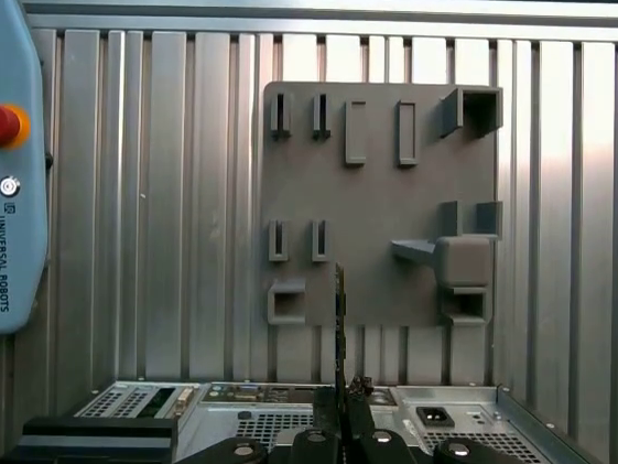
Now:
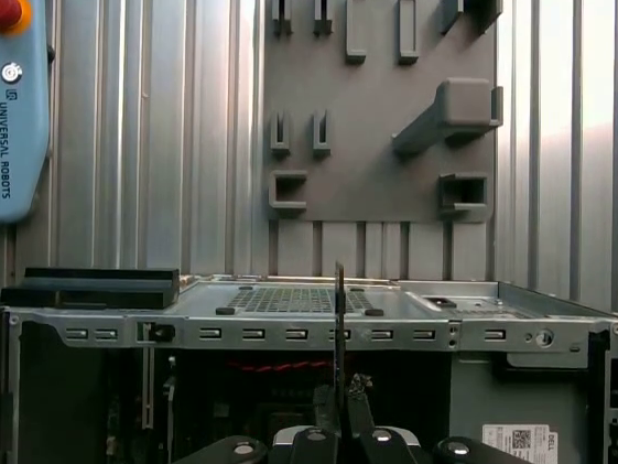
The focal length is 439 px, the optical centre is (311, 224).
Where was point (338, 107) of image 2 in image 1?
[337, 211]
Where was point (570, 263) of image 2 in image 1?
[568, 365]
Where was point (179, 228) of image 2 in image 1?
[177, 332]
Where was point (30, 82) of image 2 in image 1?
[28, 195]
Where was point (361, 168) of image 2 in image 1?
[360, 272]
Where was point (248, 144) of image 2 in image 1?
[246, 244]
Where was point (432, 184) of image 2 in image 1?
[431, 290]
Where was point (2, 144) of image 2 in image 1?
[1, 258]
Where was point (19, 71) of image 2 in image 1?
[17, 183]
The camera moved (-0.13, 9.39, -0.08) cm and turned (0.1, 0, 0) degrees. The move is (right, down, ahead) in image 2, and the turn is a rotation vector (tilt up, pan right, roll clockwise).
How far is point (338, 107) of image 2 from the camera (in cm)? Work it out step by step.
Match in image 1: (337, 211)
Lens distortion: small
With the camera's turn undone = (337, 211) rotated by (-0.1, 0, 0) degrees = (337, 212)
Shift in y = 212 - 107 = 105 px
Pixels from centre = 212 - 224 = -12 px
Depth = (focal length * move down - pixels from centre * move ahead) / shift = (439 * 9.39 - (-12) * (-0.08)) / 105 = (4122.21 - 0.96) / 105 = 4121.25 / 105 = 39.2 cm
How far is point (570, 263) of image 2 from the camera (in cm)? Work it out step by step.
Match in image 1: (568, 365)
Lens distortion: small
With the camera's turn undone = (568, 365) rotated by (-0.1, 0, 0) degrees = (568, 366)
Shift in y = 366 - 263 = 103 px
Pixels from centre = 366 - 224 = 142 px
Depth = (focal length * move down - pixels from centre * move ahead) / shift = (439 * 9.39 - 142 * (-0.08)) / 103 = (4122.21 - (-11.36)) / 103 = 4133.57 / 103 = 40.1 cm
